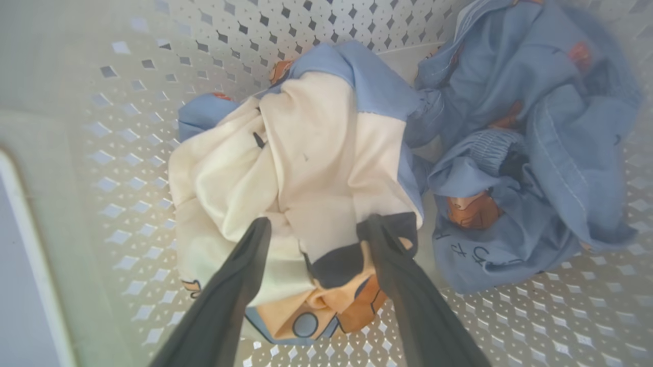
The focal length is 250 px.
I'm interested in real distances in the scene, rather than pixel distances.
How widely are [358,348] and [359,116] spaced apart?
14.3 centimetres

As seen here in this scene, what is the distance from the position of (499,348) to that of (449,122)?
13.1cm

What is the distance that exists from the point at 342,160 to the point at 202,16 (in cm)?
10.8

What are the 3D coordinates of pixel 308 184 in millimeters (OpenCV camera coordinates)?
(-8, 4, 127)

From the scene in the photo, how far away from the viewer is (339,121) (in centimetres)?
13.0

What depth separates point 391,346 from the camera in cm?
15.3

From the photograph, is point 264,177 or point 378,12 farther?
point 378,12

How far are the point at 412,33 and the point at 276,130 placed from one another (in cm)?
13.5

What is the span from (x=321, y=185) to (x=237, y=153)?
0.155 feet

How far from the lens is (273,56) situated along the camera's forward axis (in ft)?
0.590

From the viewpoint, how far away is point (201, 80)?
17.4 centimetres

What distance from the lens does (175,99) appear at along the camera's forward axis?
0.563 feet

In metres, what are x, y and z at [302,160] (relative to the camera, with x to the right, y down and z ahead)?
(-0.011, -0.008, 0.127)

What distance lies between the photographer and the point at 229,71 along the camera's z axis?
179mm

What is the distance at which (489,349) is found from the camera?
12.7 cm

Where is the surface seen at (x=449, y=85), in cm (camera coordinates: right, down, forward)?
(8.2, -6.0, 16.4)

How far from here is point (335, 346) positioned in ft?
0.535

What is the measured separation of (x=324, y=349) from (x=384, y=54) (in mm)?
225

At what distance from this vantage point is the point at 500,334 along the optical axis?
0.436 ft

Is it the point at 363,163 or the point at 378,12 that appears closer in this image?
the point at 363,163

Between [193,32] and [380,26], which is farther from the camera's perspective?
[380,26]
